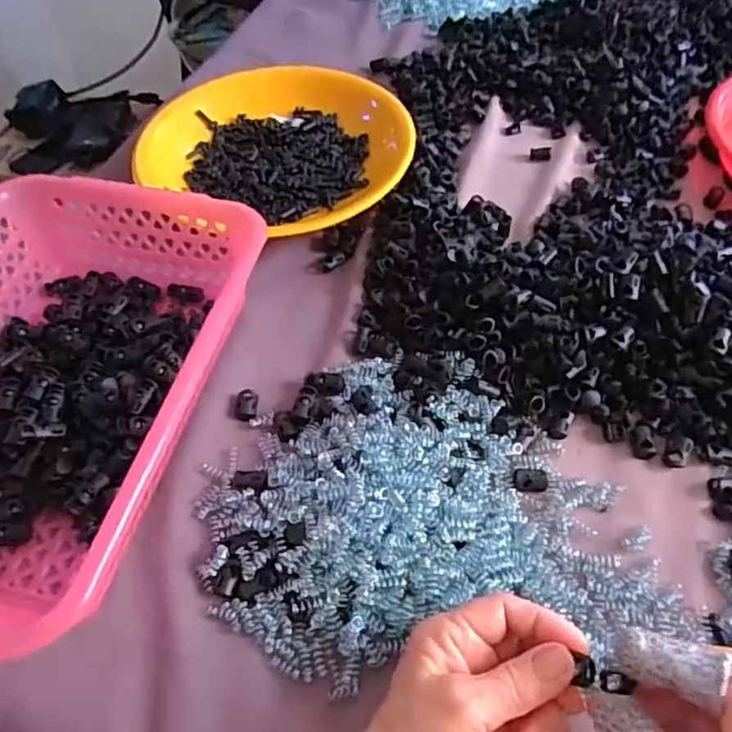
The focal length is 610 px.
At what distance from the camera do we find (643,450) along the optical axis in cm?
38.9

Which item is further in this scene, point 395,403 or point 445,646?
point 395,403

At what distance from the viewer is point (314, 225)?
50.1cm

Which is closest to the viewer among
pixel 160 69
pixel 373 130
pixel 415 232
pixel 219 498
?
pixel 219 498

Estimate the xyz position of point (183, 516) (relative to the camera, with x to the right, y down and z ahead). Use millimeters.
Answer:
(-110, 91, 368)

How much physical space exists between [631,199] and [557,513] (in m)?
0.297

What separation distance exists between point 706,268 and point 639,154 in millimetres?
188

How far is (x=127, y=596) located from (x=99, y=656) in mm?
32

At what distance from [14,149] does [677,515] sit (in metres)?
1.109

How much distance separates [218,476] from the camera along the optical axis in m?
0.386

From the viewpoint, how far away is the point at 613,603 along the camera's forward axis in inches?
13.07

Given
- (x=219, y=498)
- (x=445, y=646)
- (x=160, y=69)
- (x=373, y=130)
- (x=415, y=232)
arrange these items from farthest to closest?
(x=160, y=69)
(x=373, y=130)
(x=415, y=232)
(x=219, y=498)
(x=445, y=646)

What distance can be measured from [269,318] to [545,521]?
0.805 feet

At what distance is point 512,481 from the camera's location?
14.76 inches

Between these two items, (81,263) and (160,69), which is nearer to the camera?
(81,263)

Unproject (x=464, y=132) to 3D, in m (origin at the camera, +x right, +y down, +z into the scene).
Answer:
(0.096, -0.228, 0.592)

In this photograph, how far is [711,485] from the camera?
373mm

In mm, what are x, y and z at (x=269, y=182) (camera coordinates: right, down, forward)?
(-86, -164, 542)

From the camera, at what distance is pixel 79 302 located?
0.450 metres

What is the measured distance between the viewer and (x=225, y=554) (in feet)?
1.142

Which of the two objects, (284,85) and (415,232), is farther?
(284,85)

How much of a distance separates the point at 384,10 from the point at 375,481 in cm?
63.8

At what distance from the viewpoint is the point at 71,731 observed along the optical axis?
30.7 centimetres
